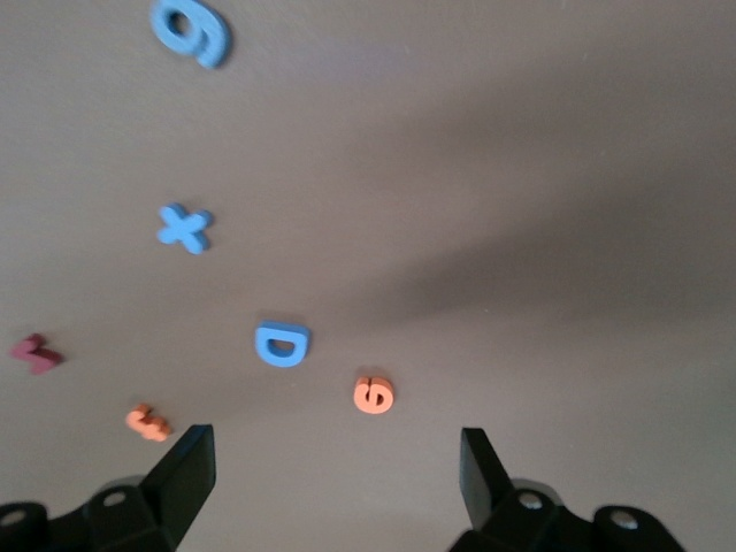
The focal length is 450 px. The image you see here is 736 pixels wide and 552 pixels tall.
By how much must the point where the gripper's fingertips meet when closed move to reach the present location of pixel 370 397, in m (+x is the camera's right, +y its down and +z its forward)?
(0.011, 0.018, 0.126)

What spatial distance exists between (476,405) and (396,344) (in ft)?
0.238

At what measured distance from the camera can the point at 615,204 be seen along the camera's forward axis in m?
0.231

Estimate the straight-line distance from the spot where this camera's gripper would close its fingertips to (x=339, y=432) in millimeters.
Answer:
162

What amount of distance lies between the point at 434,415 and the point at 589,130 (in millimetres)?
199

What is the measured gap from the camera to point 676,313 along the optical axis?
0.257m

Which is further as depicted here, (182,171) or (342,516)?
(342,516)

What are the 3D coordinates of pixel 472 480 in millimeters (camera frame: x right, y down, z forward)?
(30, 60, 131)

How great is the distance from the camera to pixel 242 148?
0.231 meters

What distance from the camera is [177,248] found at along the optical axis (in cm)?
25.9

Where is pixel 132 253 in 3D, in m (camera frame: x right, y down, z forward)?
(-0.141, -0.014, 0.262)

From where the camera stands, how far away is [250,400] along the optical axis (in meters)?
0.308

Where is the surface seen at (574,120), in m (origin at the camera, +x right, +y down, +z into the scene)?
(0.099, -0.076, 0.214)

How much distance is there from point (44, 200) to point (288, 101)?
0.155 meters

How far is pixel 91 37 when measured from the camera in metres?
0.211

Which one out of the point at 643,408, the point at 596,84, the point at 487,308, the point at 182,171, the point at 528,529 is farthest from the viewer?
the point at 643,408

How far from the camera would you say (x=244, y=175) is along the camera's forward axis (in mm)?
237

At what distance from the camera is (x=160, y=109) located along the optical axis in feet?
0.736

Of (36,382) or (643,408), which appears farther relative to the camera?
(36,382)

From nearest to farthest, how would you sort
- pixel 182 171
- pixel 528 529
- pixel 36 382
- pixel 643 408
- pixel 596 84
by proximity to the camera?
pixel 528 529, pixel 596 84, pixel 182 171, pixel 643 408, pixel 36 382

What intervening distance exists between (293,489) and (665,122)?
13.48 inches

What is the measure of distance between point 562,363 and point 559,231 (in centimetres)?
9.0

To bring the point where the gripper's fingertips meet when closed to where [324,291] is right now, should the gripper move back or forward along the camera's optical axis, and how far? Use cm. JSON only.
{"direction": "forward", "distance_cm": 10.2}

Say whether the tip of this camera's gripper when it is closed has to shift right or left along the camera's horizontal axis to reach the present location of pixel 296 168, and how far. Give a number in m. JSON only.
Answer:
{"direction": "left", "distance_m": 0.028}

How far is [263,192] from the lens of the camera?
0.241m

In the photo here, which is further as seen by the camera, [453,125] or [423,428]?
[423,428]

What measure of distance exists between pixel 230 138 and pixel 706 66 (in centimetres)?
22.8
